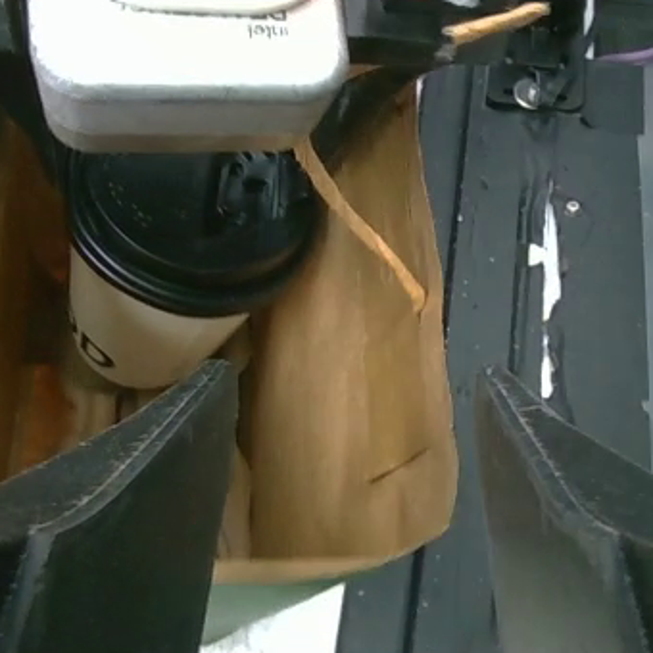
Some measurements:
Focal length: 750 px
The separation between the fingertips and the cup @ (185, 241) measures 111 mm.
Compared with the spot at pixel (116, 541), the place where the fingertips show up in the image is higher.
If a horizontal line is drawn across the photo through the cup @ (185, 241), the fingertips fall below it.
